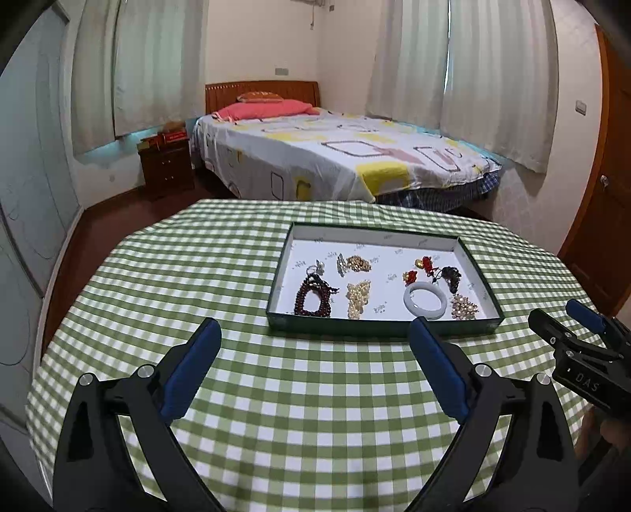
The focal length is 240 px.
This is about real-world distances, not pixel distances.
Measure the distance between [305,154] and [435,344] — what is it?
0.760 meters

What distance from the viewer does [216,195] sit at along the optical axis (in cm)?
180.8

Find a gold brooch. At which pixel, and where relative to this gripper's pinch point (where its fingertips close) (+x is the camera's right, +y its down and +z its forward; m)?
(464, 307), offset (0.221, 0.045, 0.176)

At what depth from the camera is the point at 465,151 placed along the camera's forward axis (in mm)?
1259

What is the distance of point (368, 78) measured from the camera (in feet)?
6.271

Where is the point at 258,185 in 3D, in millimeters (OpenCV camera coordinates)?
(-269, -323, 1085)

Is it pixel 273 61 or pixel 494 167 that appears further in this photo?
pixel 273 61

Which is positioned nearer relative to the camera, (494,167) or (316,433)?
(316,433)

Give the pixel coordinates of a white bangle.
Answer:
(425, 300)

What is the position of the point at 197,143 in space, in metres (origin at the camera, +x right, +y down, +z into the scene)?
(-1.075, -1.013, 1.862)

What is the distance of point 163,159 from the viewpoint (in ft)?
5.372

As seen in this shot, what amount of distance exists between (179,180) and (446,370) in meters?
2.264

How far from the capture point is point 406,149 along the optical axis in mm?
965

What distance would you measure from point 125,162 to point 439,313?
2591mm

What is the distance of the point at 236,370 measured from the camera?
243mm

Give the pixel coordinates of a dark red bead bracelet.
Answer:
(312, 296)

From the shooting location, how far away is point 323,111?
7.576ft

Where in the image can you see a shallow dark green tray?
(379, 326)

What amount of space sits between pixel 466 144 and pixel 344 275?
1.710 m

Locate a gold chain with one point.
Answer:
[357,263]

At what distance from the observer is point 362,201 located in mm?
611

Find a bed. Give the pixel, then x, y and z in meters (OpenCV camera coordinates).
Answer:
[335, 158], at (0.060, -0.287, 0.684)
